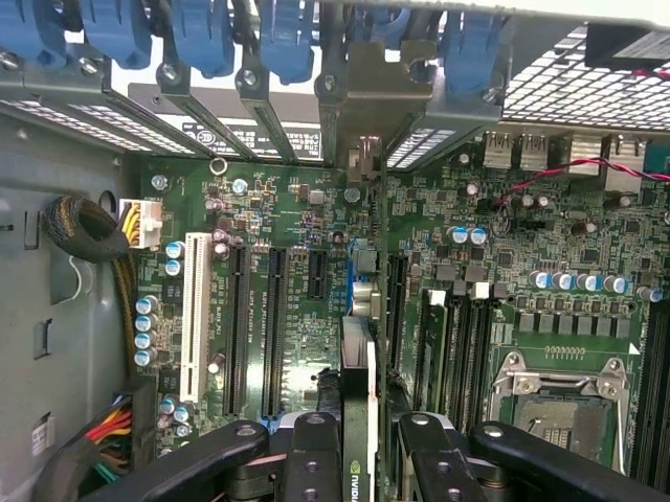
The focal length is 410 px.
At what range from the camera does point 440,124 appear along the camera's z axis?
11.4 centimetres

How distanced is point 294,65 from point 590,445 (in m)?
0.247

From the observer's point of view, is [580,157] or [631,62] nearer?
[631,62]

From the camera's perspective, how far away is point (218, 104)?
116 mm

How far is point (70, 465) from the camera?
0.533 feet

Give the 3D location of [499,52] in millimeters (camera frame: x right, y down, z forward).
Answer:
(41, -51, 102)

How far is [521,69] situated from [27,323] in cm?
19.0

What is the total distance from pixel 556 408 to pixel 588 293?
0.213 feet

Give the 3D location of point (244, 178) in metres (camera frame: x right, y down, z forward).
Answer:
(-0.046, -0.040, 0.214)

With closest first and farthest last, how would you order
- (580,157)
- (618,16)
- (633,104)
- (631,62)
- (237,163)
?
(618,16) → (631,62) → (633,104) → (580,157) → (237,163)

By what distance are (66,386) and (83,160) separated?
3.83 inches

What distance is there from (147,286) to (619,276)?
0.251 m

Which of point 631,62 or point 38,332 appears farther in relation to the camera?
point 38,332

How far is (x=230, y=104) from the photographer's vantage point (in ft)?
0.380

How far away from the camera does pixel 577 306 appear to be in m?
0.218

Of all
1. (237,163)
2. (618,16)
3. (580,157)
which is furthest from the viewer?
(237,163)

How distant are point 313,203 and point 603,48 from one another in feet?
0.480

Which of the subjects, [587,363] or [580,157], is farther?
[587,363]

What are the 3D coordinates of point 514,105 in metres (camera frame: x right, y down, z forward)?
(0.069, -0.058, 0.157)

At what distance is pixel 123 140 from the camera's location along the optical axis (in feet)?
0.575

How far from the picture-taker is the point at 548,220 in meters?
0.215

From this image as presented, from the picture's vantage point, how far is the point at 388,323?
0.217 m

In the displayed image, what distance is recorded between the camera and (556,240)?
0.217 m
